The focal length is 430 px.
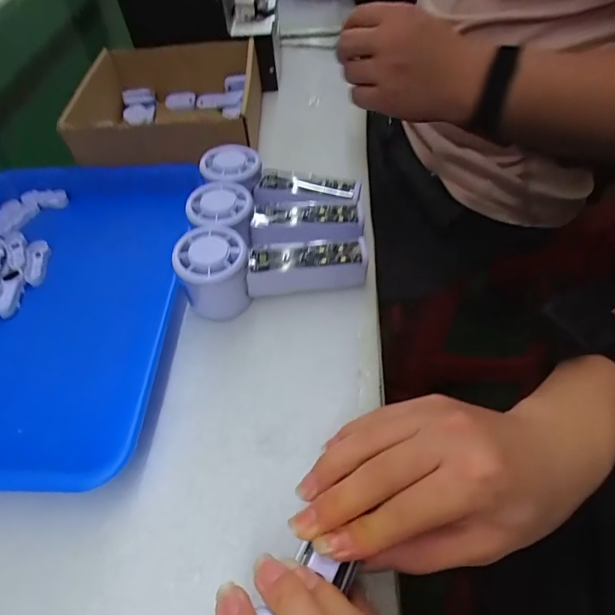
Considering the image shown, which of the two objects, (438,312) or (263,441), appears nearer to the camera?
(263,441)

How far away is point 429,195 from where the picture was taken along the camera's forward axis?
22.47 inches

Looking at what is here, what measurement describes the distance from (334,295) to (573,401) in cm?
19.0

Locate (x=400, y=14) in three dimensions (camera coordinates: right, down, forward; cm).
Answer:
(8.2, -25.7, 37.5)

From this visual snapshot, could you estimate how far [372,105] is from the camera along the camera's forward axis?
43.5 cm

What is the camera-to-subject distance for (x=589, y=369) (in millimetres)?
300

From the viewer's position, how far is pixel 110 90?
552 millimetres

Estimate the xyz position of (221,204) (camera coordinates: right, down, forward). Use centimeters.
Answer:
(-7.4, -8.9, 37.0)

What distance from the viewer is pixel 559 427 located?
266 millimetres

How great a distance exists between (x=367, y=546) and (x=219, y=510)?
10.5cm

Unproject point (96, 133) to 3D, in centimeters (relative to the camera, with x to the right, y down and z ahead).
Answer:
(-21.5, -17.8, 43.6)

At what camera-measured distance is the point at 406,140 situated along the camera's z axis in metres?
0.595

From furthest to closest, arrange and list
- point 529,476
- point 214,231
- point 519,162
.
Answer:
point 519,162 > point 214,231 > point 529,476

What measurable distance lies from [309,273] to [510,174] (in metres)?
0.357

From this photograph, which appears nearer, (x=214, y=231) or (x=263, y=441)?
(x=263, y=441)

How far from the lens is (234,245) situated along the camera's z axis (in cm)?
34.0

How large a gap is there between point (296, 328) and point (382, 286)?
0.308 meters

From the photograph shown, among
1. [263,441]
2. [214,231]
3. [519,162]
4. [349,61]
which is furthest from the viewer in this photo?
[519,162]

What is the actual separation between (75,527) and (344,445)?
0.598 ft

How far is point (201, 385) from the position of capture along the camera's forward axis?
0.332 meters

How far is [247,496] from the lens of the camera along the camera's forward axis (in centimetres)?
27.3

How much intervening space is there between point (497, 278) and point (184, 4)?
554mm

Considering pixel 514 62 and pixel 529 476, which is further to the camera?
pixel 514 62
